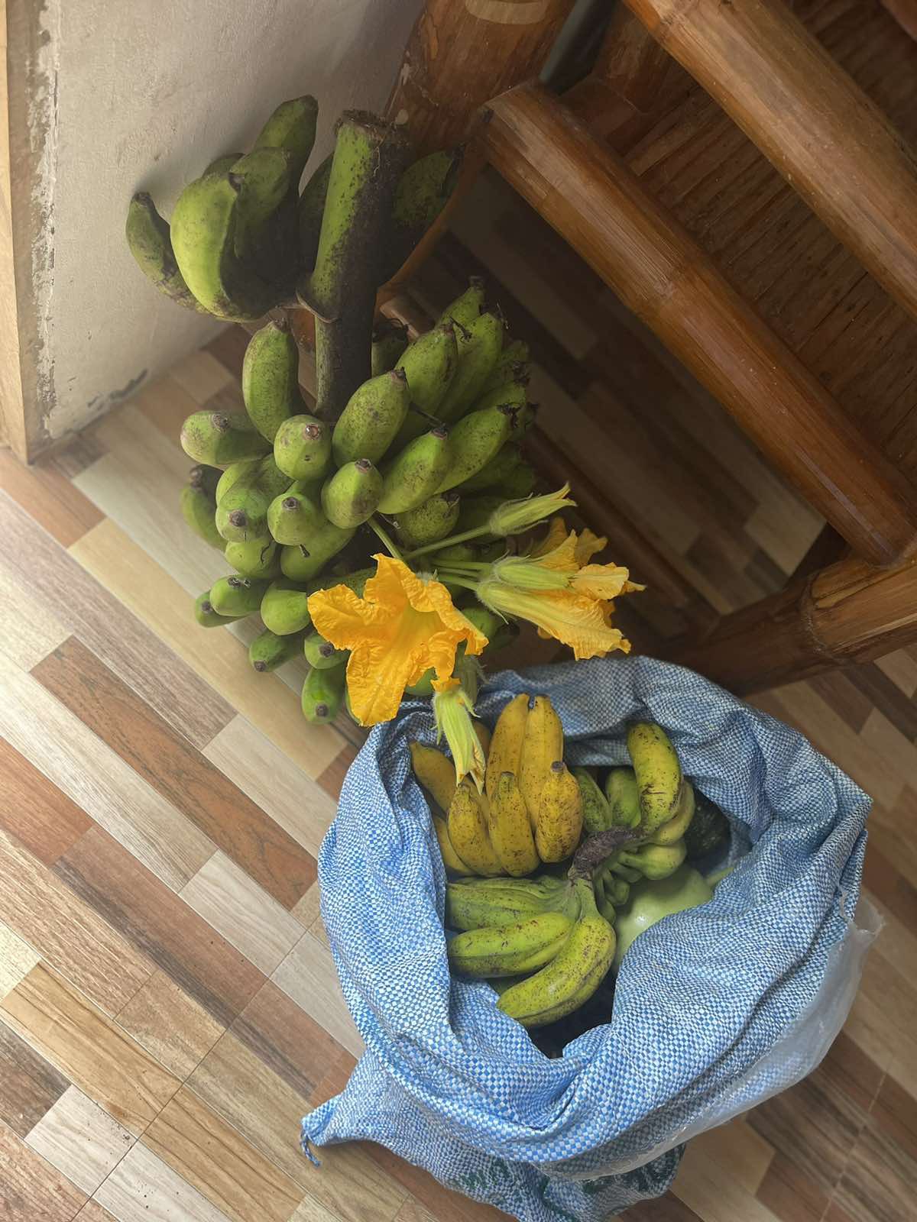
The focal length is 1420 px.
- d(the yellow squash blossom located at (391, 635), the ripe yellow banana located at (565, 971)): 0.33 meters
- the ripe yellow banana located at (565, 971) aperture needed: 0.05 meters
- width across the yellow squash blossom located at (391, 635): 0.11 meters
